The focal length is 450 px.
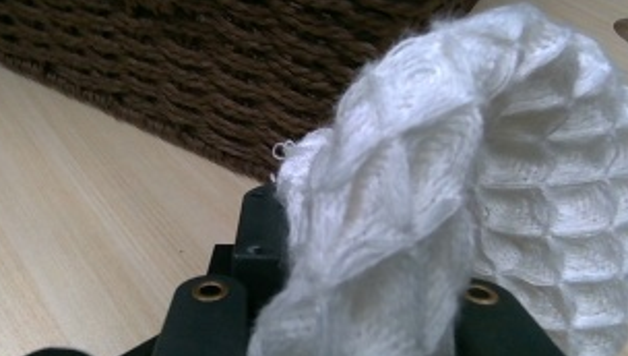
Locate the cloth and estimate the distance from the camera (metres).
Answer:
(498, 145), 0.091 metres

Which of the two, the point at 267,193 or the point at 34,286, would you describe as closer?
the point at 267,193

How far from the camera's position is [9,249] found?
168 millimetres

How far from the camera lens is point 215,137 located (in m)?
0.20

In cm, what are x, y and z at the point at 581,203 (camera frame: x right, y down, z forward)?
(5.4, 0.5, 9.5)

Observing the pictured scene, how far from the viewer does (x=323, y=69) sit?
15.9cm

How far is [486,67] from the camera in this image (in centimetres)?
7.5

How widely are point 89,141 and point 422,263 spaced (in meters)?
0.20

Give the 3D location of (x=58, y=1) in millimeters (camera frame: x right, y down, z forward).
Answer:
(-113, -78, 189)

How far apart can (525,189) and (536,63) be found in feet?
0.09

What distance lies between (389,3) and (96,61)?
14.0cm

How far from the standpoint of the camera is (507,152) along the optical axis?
0.09 meters

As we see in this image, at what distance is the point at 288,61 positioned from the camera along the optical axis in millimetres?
163

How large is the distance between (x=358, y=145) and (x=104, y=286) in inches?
5.40

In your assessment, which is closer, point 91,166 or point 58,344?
point 58,344

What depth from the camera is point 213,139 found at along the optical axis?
0.20 meters

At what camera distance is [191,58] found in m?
0.18

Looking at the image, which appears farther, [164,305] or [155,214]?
[155,214]
